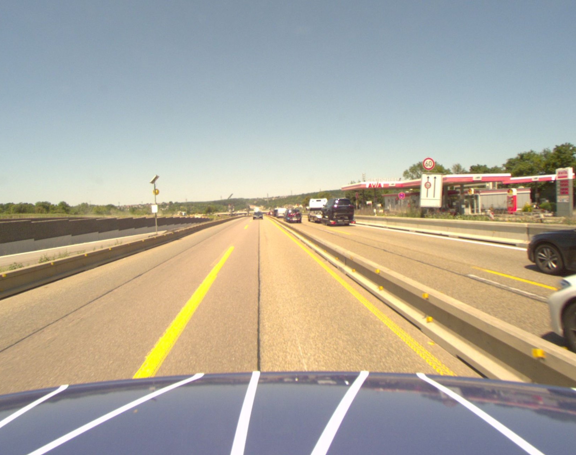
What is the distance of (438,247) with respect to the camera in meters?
13.0

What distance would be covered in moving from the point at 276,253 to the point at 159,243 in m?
7.19

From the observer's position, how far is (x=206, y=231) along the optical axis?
25598 millimetres

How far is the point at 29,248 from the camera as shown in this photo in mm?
46643

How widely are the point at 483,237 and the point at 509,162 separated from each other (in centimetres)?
7790

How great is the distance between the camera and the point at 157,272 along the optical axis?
346 inches

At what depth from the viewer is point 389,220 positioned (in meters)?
23.2

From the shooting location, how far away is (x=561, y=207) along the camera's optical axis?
36.0 meters

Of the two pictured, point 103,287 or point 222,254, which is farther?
point 222,254

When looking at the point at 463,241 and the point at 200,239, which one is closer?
the point at 463,241

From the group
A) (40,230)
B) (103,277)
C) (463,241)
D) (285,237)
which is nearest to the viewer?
(103,277)

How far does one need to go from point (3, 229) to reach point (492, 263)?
186ft

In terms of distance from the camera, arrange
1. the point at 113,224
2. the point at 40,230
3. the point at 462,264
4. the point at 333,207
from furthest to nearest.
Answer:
1. the point at 113,224
2. the point at 40,230
3. the point at 333,207
4. the point at 462,264

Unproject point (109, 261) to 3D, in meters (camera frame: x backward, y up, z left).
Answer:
(-10.24, -1.13, 5.99)

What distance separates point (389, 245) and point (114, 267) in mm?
10525

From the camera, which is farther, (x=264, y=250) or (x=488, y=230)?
(x=488, y=230)

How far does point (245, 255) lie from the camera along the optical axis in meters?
11.5

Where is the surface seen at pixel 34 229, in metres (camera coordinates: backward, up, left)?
(-48.30, -0.36, 41.30)

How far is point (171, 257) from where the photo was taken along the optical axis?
1161cm

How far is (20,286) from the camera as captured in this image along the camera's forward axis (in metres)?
6.53

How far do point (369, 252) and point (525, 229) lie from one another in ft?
16.9

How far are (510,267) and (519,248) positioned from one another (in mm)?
3651

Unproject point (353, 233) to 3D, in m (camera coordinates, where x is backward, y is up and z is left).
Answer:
(-20.68, -0.31, -4.01)
